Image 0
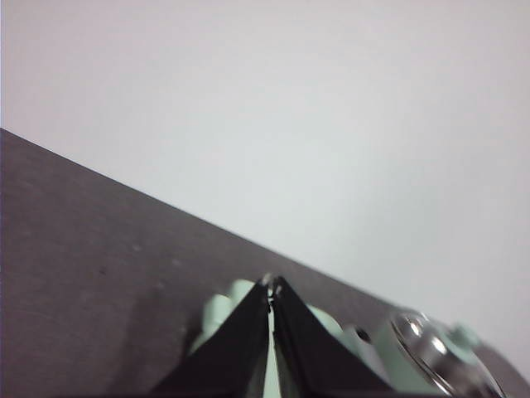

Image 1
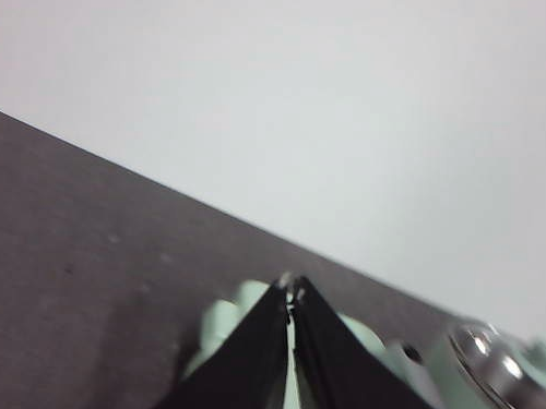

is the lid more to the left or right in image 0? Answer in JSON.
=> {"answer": "right"}
